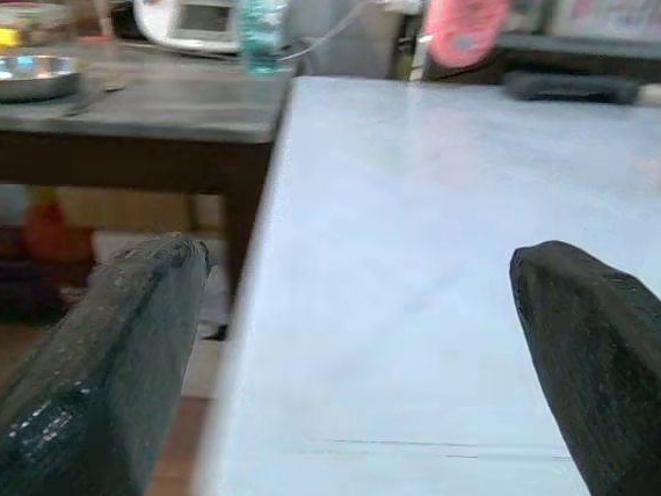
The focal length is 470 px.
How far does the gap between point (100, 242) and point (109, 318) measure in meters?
1.187

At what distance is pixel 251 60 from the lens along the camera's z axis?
2.492 ft

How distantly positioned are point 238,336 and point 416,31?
0.742 m

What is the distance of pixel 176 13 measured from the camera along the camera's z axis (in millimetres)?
839

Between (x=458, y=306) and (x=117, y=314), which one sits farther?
(x=458, y=306)

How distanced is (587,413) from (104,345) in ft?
0.238

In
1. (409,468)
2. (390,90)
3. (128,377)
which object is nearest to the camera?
(128,377)

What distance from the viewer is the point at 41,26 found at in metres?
0.853

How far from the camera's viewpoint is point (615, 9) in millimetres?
749

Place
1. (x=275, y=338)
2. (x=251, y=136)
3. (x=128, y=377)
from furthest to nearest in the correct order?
(x=251, y=136) → (x=275, y=338) → (x=128, y=377)

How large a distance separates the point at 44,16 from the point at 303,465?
101.0 centimetres

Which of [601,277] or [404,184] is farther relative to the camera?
[404,184]

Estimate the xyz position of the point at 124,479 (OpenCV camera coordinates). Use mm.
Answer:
(-29, 32, 66)

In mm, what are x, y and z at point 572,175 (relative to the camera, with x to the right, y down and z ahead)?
(229, -69, 442)

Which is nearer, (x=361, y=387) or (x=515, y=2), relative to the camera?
(x=361, y=387)

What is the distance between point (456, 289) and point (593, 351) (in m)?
0.197

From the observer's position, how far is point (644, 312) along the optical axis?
0.069 m

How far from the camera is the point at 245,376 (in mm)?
198

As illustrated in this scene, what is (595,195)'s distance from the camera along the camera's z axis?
0.404 m

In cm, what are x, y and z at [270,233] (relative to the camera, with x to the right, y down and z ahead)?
(-4.0, -1.0, 30.9)

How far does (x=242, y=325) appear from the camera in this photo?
0.226m

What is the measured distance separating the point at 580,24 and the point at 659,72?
196 millimetres

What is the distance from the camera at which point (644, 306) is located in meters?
0.070
